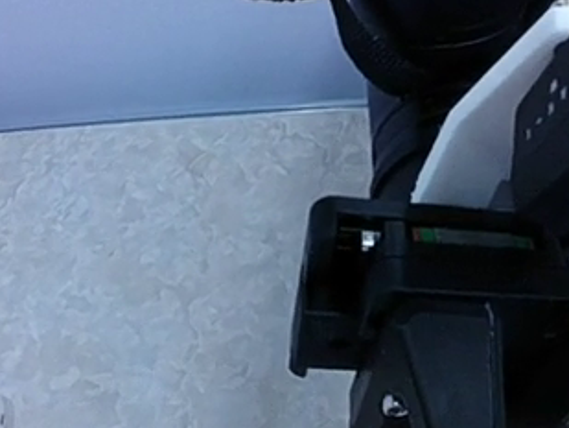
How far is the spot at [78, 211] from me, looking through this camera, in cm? 59.2 cm
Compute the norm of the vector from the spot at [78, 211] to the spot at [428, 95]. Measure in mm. 465 mm
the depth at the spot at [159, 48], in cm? 71.2 cm
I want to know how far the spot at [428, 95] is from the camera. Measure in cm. 19.5 cm
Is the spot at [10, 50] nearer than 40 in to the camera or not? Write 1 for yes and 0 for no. 1
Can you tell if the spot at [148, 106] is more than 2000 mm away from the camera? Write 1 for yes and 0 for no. 0
